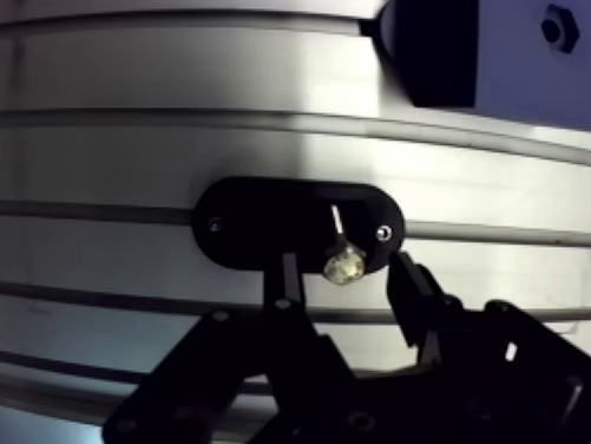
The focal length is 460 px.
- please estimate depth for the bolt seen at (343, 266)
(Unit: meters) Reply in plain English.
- 0.181 m from the camera.
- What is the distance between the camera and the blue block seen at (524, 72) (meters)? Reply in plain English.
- The blue block seen at (524, 72) sits about 0.146 m away.
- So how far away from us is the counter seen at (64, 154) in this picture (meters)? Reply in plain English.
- Close to 0.212 m.
